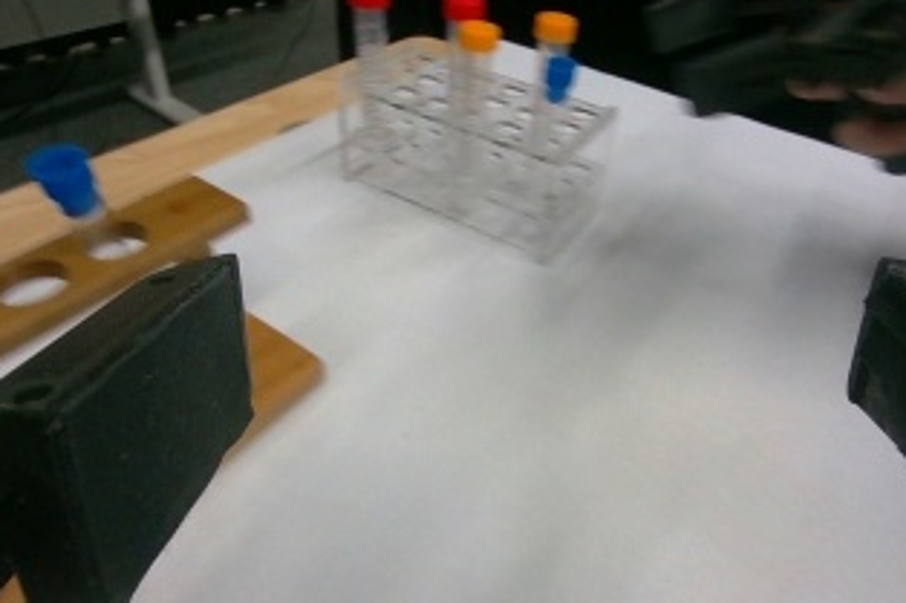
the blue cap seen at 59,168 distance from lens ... 20cm
